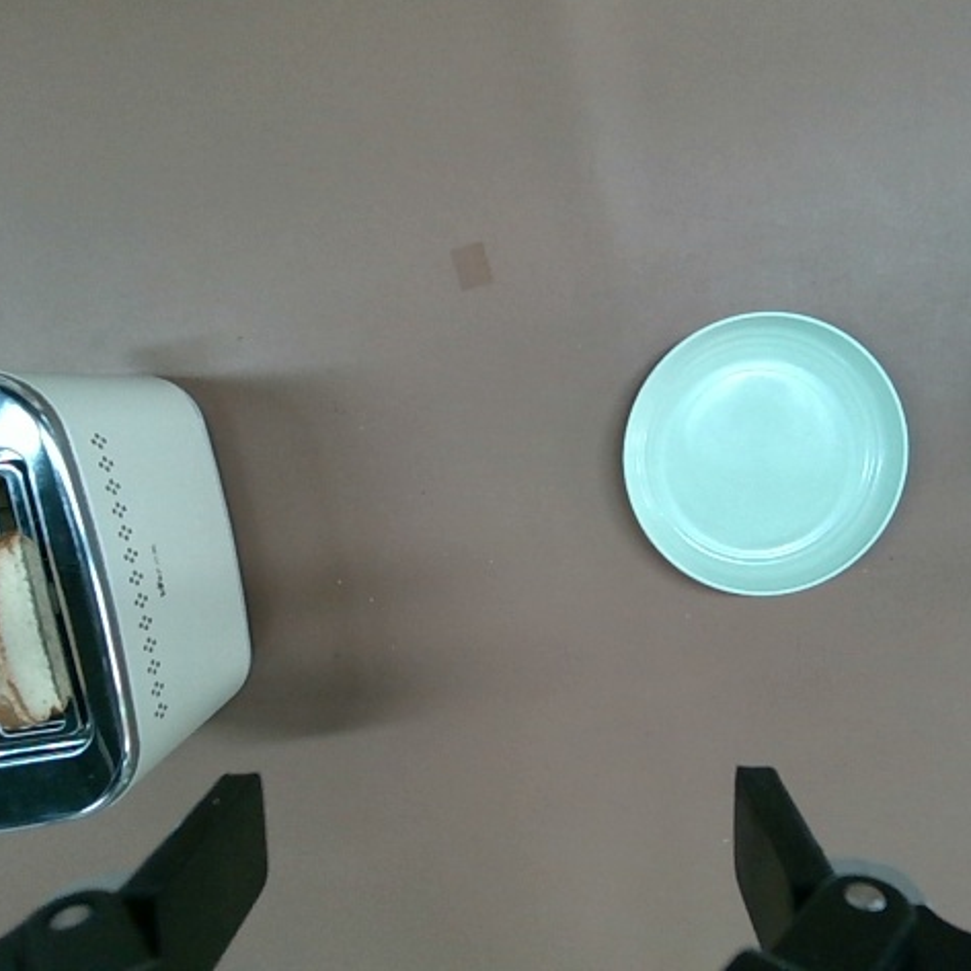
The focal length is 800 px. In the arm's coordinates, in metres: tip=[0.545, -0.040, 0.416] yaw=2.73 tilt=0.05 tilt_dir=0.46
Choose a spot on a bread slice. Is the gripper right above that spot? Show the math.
Bread slice: pixel (11, 637)
Spot straight below the gripper: (560, 497)
Offset right in the image ≈ -0.277 m
Offset up in the image ≈ -0.040 m
Image right, in the arm's axes = (cos(yaw), sin(yaw)) = (cos(2.73), sin(2.73)) = (-0.916, 0.400)
Image up, in the arm's axes = (-sin(yaw), cos(yaw)) = (-0.400, -0.916)
Move = offset right × image right + offset up × image up = -0.277 × (-0.916, 0.400) + (-0.040) × (-0.400, -0.916) = (0.270, -0.074) m
Target = tip + move = (0.545, -0.040) + (0.270, -0.074) = (0.815, -0.114) m
Length of the move = √(0.270² + (-0.074)²) = 0.280 m
Lined up (within 0.02 m)? 0.280 ≥ 0.02, so no
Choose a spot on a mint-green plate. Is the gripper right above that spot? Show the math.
Mint-green plate: pixel (764, 456)
Spot straight below the gripper: (560, 497)
Offset right in the image ≈ 0.146 m
Offset up in the image ≈ 0.028 m
Image right, in the arm's axes = (cos(yaw), sin(yaw)) = (cos(2.73), sin(2.73)) = (-0.916, 0.400)
Image up, in the arm's axes = (-sin(yaw), cos(yaw)) = (-0.400, -0.916)
Move = offset right × image right + offset up × image up = 0.146 × (-0.916, 0.400) + 0.028 × (-0.400, -0.916) = (-0.145, 0.033) m
Target = tip + move = (0.545, -0.040) + (-0.145, 0.033) = (0.400, -0.007) m
Length of the move = √((-0.145)² + 0.033²) = 0.149 m
Lined up (within 0.02 m)? 0.149 ≥ 0.02, so no
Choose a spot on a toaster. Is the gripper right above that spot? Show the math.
Toaster: pixel (93, 467)
Spot straight below the gripper: (560, 497)
Offset right in the image ≈ -0.249 m
Offset up in the image ≈ 0.043 m
Image right, in the arm's axes = (cos(yaw), sin(yaw)) = (cos(2.73), sin(2.73)) = (-0.916, 0.400)
Image up, in the arm's axes = (-sin(yaw), cos(yaw)) = (-0.400, -0.916)
Move = offset right × image right + offset up × image up = -0.249 × (-0.916, 0.400) + 0.043 × (-0.400, -0.916) = (0.211, -0.139) m
Target = tip + move = (0.545, -0.040) + (0.211, -0.139) = (0.756, -0.179) m
Length of the move = √(0.211² + (-0.139)²) = 0.253 m
Lined up (within 0.02 m)? 0.253 ≥ 0.02, so no
